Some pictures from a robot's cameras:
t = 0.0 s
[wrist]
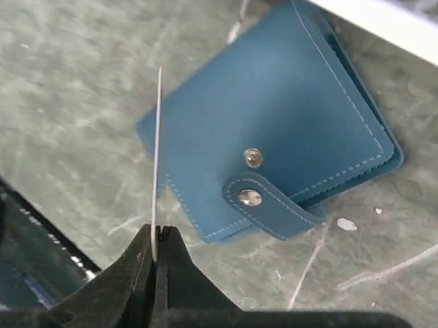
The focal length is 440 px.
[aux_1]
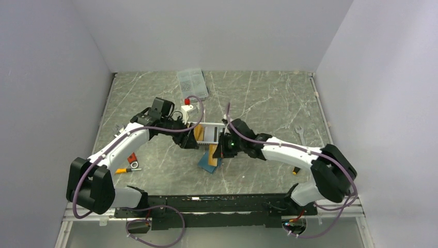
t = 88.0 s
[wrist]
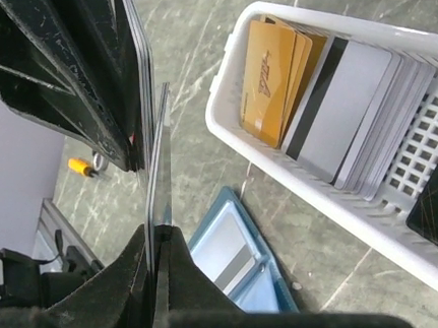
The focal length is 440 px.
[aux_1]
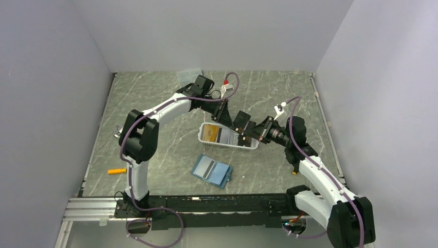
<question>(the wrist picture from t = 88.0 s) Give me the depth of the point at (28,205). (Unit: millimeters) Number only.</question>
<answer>818</answer>
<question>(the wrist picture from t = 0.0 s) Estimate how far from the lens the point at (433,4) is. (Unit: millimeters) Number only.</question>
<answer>159</answer>
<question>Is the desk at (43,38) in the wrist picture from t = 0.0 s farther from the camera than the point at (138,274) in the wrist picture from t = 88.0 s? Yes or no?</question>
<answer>yes</answer>
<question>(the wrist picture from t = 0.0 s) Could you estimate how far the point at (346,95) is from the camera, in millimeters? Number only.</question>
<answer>169</answer>
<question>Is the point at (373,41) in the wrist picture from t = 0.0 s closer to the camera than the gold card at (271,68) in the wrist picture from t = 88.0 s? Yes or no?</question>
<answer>yes</answer>
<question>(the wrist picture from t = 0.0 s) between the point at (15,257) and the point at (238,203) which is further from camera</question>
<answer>point at (15,257)</answer>
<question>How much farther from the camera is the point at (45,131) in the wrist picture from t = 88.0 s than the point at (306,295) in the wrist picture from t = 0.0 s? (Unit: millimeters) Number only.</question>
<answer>580</answer>
